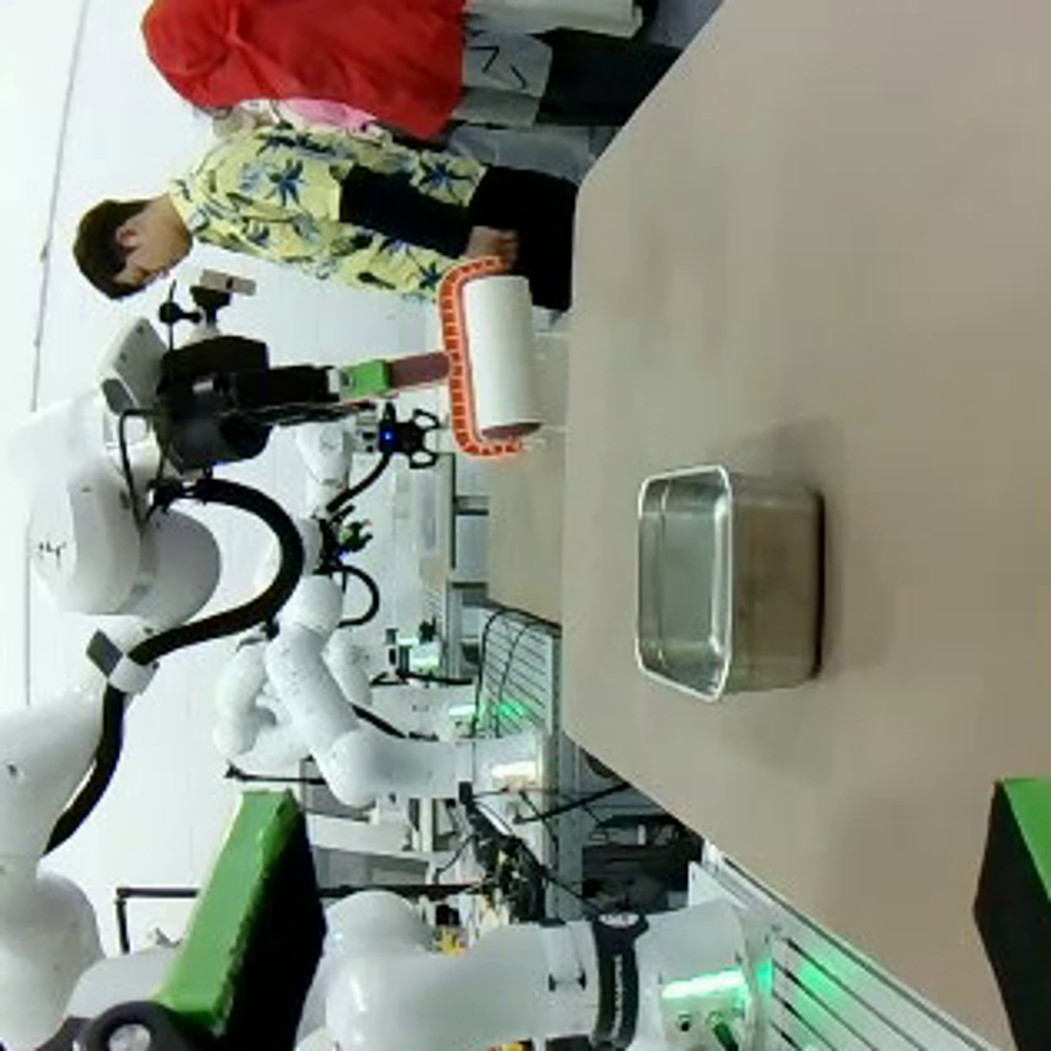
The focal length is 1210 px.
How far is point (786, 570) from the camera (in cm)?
62.3
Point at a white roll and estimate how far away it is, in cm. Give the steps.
Pixel: (500, 304)
Opposite edges: (494, 277), (507, 436)
Size in the image = sqrt((507 - 494)^2 + (436 - 277)^2) = 160 px
Physical size ≈ 10.6 cm
Distance = focal length * physical size / size in the image = 1210 * 10.6 / 160 = 80.2 cm
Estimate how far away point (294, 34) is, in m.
2.747
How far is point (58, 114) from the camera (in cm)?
438.0
